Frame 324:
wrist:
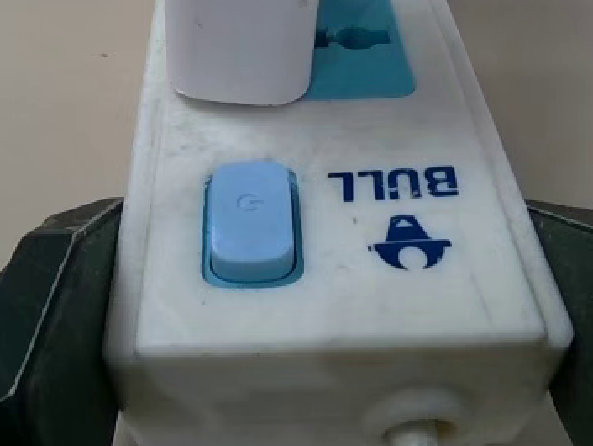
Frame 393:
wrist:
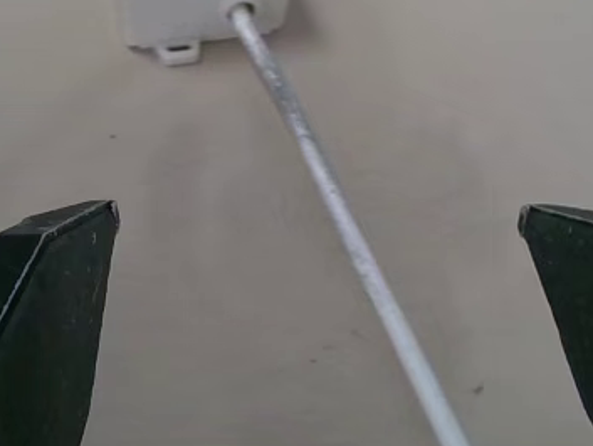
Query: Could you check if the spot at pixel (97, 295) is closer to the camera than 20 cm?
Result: yep
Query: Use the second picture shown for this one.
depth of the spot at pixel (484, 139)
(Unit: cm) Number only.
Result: 24.4
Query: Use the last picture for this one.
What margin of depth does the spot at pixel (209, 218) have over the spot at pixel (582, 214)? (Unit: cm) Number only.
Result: 10.9
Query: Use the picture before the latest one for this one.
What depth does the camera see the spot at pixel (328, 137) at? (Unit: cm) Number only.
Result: 9.7
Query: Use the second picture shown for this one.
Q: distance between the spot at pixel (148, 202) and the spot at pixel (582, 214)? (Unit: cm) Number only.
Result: 13.8
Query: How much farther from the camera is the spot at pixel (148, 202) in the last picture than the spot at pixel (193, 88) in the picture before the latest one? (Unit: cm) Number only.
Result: 10.4
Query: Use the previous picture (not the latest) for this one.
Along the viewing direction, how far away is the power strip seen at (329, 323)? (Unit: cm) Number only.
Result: 7.8
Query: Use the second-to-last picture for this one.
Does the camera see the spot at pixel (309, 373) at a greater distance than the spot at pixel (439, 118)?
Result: nope
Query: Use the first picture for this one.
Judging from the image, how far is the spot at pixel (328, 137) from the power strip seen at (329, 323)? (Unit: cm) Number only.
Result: 3.1
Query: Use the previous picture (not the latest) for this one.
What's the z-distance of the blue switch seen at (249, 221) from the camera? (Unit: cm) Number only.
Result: 8.4
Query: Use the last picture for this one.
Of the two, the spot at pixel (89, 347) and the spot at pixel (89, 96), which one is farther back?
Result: spot at pixel (89, 96)
